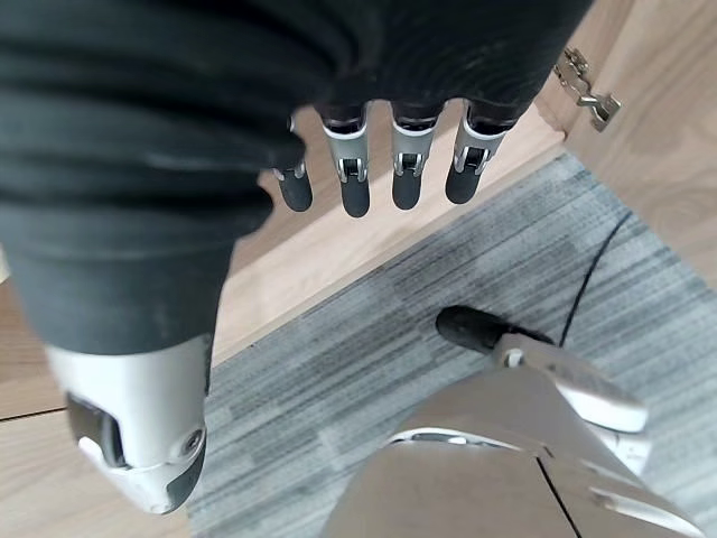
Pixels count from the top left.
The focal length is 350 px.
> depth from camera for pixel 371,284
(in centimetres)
64.8 centimetres
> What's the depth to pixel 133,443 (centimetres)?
8.2 centimetres
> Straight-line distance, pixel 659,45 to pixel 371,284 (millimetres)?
464 millimetres
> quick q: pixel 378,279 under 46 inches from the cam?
yes
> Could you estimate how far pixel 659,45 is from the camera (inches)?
12.8 inches
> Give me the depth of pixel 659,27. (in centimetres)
31.4 centimetres
